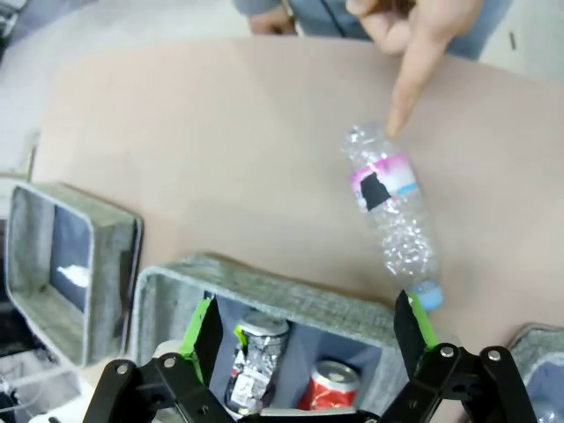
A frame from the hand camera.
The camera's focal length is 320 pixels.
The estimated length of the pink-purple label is 1.9 inches.
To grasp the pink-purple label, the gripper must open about 1.2 inches.
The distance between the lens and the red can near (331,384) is 10.4 inches.
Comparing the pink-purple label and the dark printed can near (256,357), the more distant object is the dark printed can.
